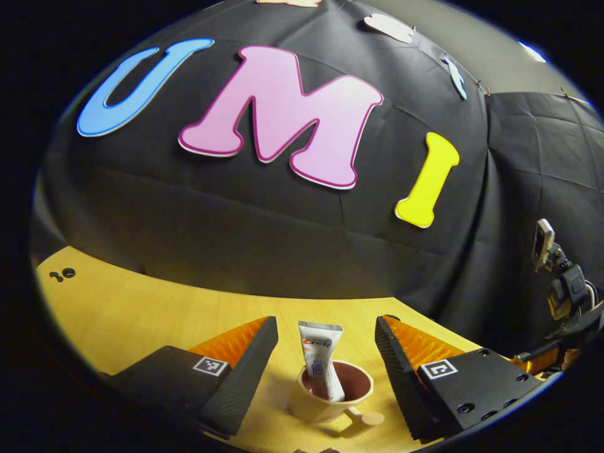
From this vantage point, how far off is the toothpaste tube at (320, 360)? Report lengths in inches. 6.3
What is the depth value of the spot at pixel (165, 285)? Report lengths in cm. 36.9
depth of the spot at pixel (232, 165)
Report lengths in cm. 33.1
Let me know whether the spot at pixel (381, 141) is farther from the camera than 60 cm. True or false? False
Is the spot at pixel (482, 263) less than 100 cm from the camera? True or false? True
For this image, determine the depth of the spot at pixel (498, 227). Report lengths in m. 0.536
